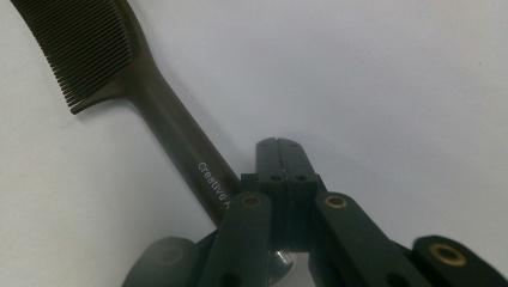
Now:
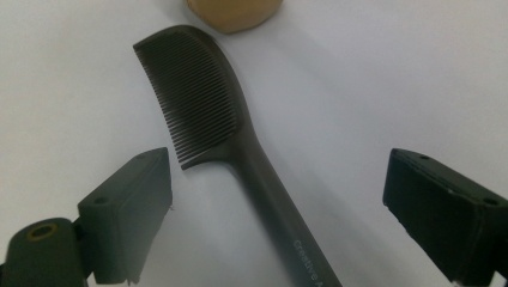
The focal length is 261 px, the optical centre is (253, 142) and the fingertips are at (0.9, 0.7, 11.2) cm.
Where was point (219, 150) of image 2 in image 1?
[113, 85]
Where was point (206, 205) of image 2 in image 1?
[108, 149]
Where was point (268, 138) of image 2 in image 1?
[173, 69]
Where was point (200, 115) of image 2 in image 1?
[89, 52]
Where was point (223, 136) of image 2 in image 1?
[117, 71]
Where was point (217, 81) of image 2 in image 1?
[105, 10]
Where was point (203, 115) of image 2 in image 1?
[92, 52]
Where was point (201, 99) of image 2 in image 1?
[89, 35]
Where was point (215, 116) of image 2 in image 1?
[106, 50]
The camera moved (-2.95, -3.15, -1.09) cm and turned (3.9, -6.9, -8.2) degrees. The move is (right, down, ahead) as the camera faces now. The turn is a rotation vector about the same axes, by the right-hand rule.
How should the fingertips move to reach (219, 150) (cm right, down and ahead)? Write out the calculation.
In image 1: (113, 85)
Lens distortion: small
Corrected for the turn = (113, 85) rotated by (-3.9, 6.9, 8.2) degrees = (160, 90)
Parallax in y = 90 - 150 = -60 px
Pixels from centre = 90 - 142 = -52 px
Depth = (focal length * move down - pixels from centre * move ahead) / parallax = (261 * (-3.15) - (-52) * (-1.09)) / (-60) = (-822.15 - 56.68) / (-60) = -878.83 / (-60) = 14.6 cm
Right of the camera = (x - centre x) * depth / focal length = (219 - 253) * 14.6 / 261 = -1.9 cm
Down from the camera = (y - centre y) * depth / focal length = (150 - 142) * 14.6 / 261 = 0.4 cm
Offset = (right, down, depth) - fingertips = (-1.9, 0.4, 14.6) - (0.9, 0.7, 11.2) = (-2.8, -0.3, 3.4) cm
Would the fingertips close on that exact spot? no
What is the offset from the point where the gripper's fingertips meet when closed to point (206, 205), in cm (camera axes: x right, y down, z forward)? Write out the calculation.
In image 1: (108, 149)
Lens distortion: small
Corrected for the turn = (108, 149) rotated by (-3.9, 6.9, 8.2) degrees = (146, 148)
Parallax in x = 146 - 206 = -60 px
Pixels from centre = 146 - 253 = -107 px
Depth = (focal length * move right - pixels from centre * move ahead) / parallax = (261 * (-2.95) - (-107) * (-1.09)) / (-60) = (-769.95 - 116.63) / (-60) = -886.58 / (-60) = 14.8 cm
Right of the camera = (x - centre x) * depth / focal length = (206 - 253) * 14.8 / 261 = -2.7 cm
Down from the camera = (y - centre y) * depth / focal length = (205 - 142) * 14.8 / 261 = 3.6 cm
Offset = (right, down, depth) - fingertips = (-2.7, 3.6, 14.8) - (0.9, 0.7, 11.2) = (-3.6, 2.9, 3.6) cm
Would the fingertips close on that exact spot? no
